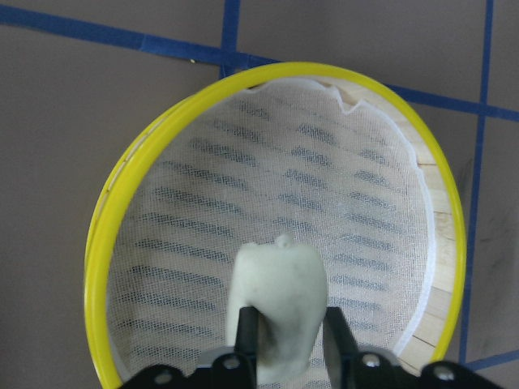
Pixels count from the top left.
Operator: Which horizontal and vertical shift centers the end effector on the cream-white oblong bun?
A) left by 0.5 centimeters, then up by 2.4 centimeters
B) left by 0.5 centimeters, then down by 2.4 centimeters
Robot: A
